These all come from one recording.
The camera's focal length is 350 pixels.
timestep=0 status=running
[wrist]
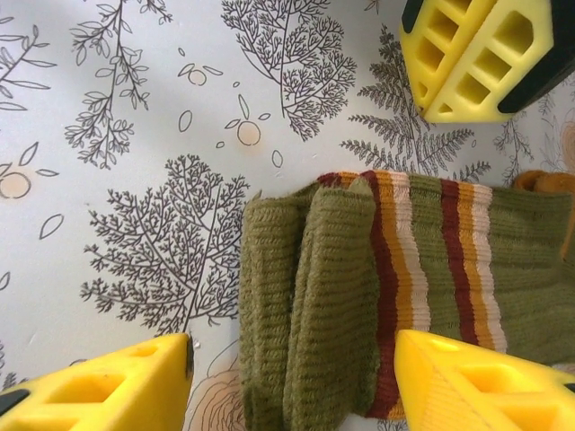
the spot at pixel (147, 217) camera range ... 110 mm
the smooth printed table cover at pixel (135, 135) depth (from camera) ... 111 mm
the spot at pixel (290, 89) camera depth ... 137 mm
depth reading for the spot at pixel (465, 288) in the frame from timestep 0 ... 151 mm
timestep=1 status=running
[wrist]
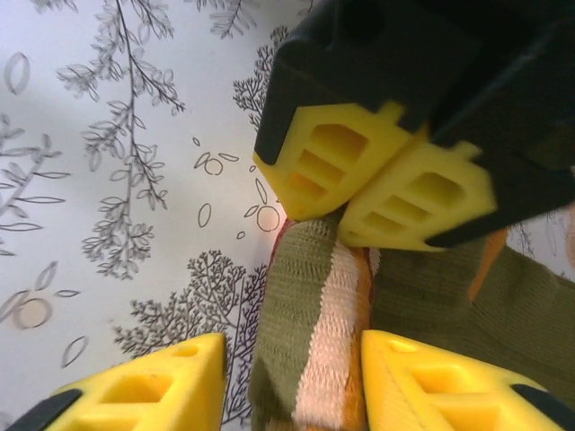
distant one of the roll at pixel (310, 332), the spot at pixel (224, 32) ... the spot at pixel (224, 32)
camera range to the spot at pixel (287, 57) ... 52 mm
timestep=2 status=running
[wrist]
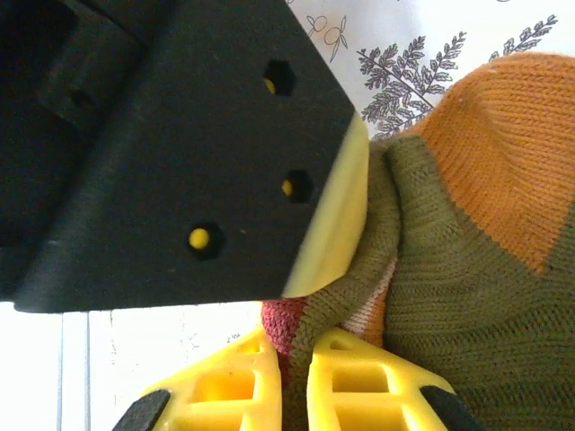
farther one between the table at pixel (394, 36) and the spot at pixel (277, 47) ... the table at pixel (394, 36)
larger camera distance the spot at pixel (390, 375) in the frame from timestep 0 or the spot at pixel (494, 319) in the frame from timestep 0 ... the spot at pixel (494, 319) in the frame from timestep 0
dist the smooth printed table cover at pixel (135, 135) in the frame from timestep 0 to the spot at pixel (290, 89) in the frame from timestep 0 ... 61 mm
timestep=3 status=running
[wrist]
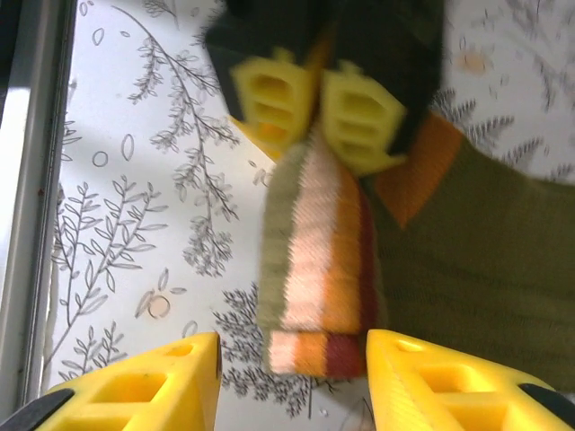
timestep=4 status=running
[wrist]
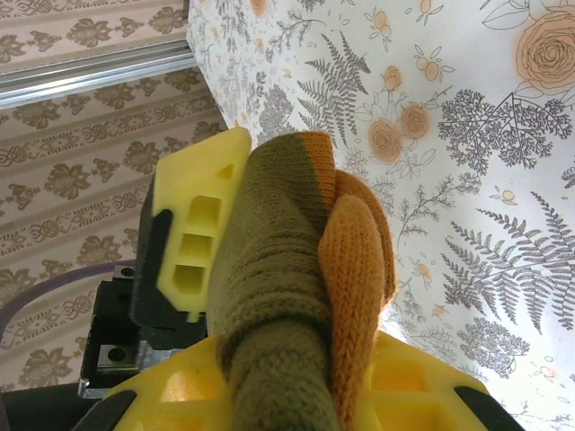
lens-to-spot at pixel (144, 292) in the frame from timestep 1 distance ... 102 mm
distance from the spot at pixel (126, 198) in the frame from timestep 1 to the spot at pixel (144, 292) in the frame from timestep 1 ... 28 mm
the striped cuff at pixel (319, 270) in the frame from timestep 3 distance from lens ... 99 mm
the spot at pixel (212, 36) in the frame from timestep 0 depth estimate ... 125 mm
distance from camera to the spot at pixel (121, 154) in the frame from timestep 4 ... 658 mm
